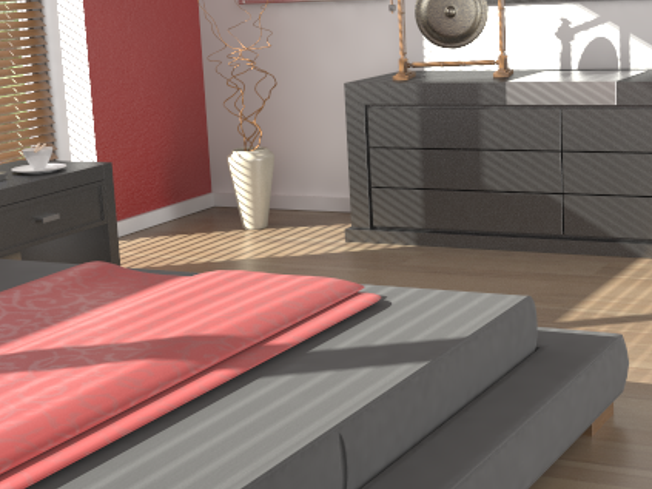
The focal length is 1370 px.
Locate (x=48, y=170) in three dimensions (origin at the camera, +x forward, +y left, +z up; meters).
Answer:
(4.47, 0.90, 0.24)

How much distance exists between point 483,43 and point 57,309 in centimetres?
286

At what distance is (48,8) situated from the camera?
5.42 meters

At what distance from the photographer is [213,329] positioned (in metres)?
2.67

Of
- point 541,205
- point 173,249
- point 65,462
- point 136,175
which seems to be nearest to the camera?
point 65,462

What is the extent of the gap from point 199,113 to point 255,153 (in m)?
0.68

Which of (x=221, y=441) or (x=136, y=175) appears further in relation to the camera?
(x=136, y=175)

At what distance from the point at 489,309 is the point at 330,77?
302cm

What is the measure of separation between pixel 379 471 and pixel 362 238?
2.86 metres

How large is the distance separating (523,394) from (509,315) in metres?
0.22

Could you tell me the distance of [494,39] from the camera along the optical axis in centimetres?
540

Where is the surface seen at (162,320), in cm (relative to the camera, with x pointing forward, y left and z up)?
(277, 33, -15)

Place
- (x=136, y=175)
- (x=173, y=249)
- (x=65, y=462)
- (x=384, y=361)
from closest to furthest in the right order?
(x=65, y=462) < (x=384, y=361) < (x=173, y=249) < (x=136, y=175)

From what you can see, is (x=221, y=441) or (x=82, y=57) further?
(x=82, y=57)

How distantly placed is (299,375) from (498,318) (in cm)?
53

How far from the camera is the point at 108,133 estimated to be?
552 centimetres

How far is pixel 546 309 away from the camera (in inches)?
161

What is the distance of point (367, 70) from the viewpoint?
5693mm

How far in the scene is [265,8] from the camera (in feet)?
19.3

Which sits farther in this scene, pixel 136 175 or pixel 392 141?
pixel 136 175

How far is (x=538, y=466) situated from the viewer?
2.62m

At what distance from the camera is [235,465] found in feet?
6.83

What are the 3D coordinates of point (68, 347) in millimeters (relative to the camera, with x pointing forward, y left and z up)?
(2596, 485, -195)
